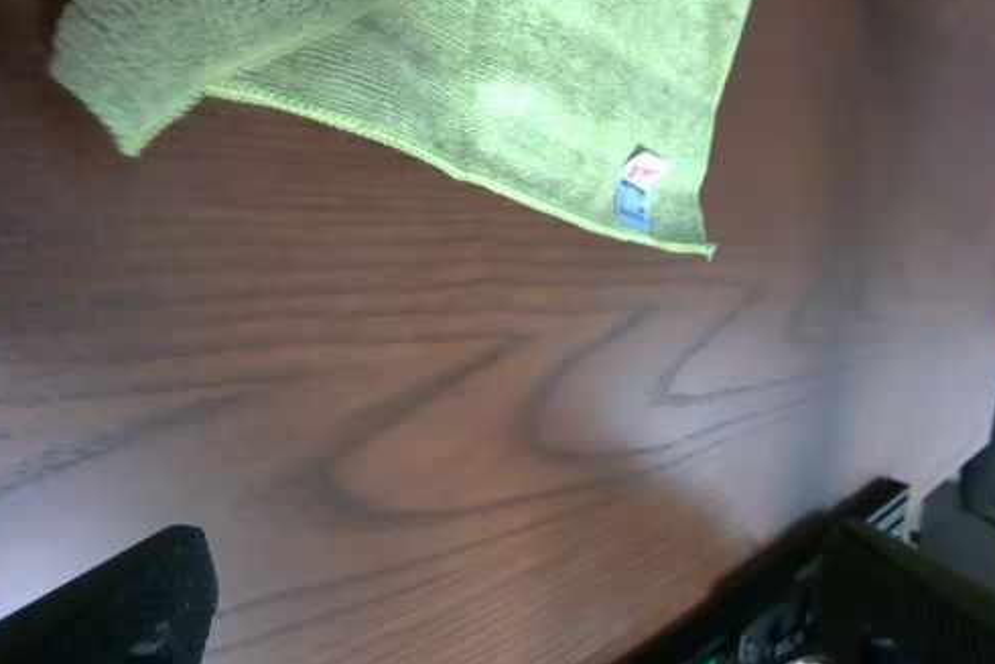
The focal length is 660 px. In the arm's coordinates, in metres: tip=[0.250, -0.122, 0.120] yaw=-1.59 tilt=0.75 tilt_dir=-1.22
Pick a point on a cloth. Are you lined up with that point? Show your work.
Cloth: pixel (531, 65)
Where the gripper would land if lowered straight down: (202, 361)
Gap right in the picture ~ 0.122 m
Gap up in the picture ~ 0.095 m
Picture right, in the arm's axes = (cos(yaw), sin(yaw)) = (cos(-1.59), sin(-1.59)) = (-0.019, -1.000)
Picture up, in the arm's axes = (-sin(yaw), cos(yaw)) = (1.000, -0.019)
Move = gap right * picture right + gap up * picture up = 0.122 * (-0.019, -1.000) + 0.095 * (1.000, -0.019) = (0.093, -0.124) m
Target = tip + move = (0.250, -0.122) + (0.093, -0.124) = (0.343, -0.246) m
Distance to move = sqrt(0.093**2 + (-0.124)**2) = 0.155 m
Lined up (within 0.02 m)? 0.155 >= 0.02, so no
